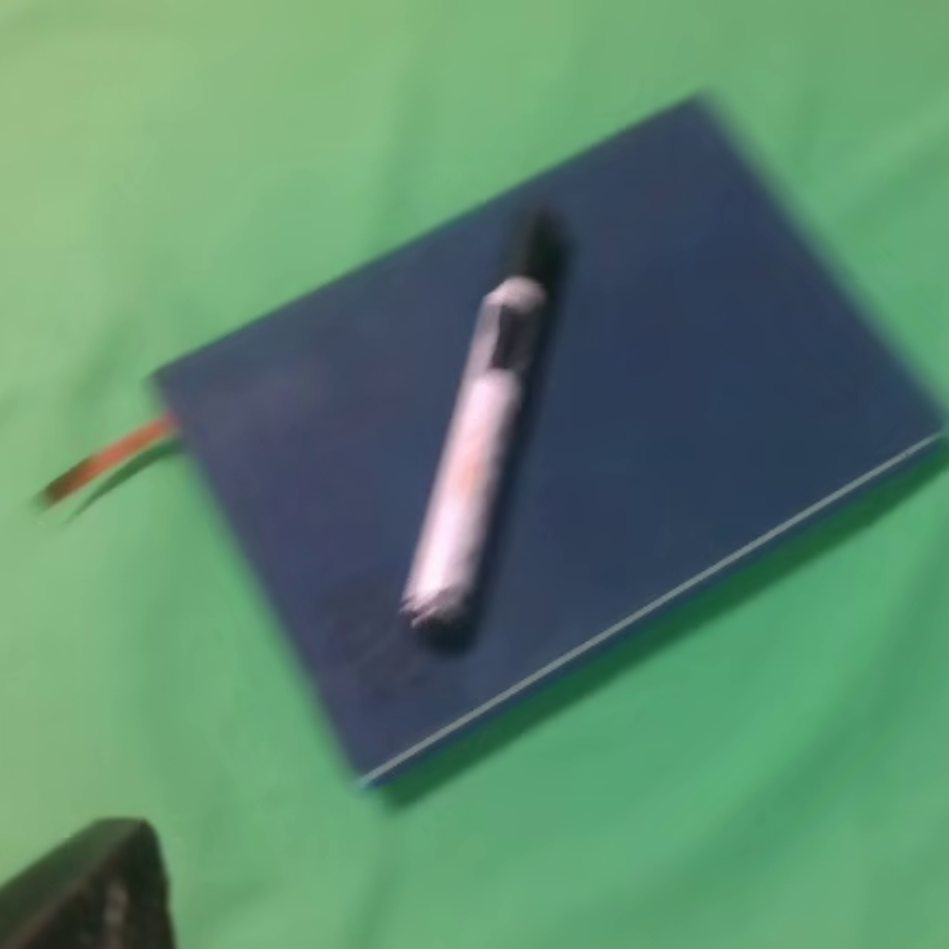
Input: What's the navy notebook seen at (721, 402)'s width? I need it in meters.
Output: Just about 0.207 meters.
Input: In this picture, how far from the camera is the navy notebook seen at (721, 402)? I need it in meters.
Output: The camera is 0.427 meters from the navy notebook seen at (721, 402).
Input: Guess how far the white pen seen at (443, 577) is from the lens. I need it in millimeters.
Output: The camera is 387 millimeters from the white pen seen at (443, 577).
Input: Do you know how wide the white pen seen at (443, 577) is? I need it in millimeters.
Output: Close to 20 millimeters.
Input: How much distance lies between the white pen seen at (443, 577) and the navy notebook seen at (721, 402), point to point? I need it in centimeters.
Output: 10.7 centimeters or so.
